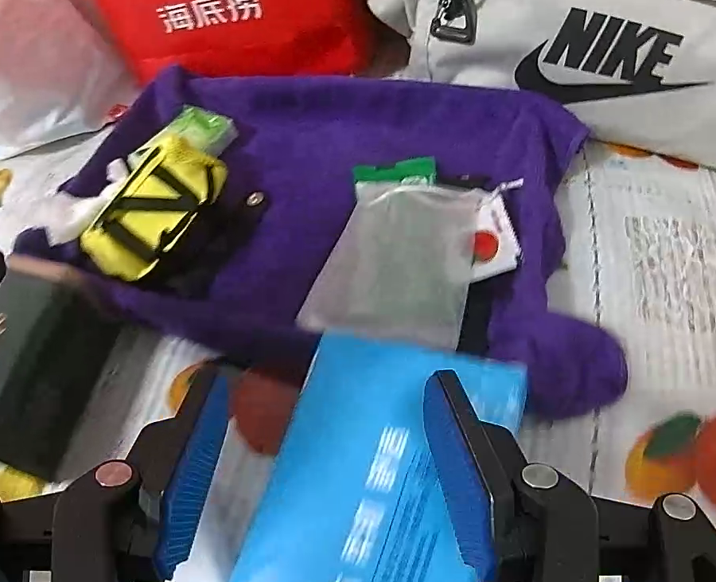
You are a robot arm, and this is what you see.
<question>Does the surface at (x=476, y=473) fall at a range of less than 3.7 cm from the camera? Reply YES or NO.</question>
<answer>NO.</answer>
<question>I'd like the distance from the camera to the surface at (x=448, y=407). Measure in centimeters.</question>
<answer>10.8</answer>
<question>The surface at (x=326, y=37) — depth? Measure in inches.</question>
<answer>13.9</answer>
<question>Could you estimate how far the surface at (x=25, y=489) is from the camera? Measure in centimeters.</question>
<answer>23.7</answer>
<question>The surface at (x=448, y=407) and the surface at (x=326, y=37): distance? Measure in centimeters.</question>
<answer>33.8</answer>
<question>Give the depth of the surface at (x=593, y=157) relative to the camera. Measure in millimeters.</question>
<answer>315</answer>
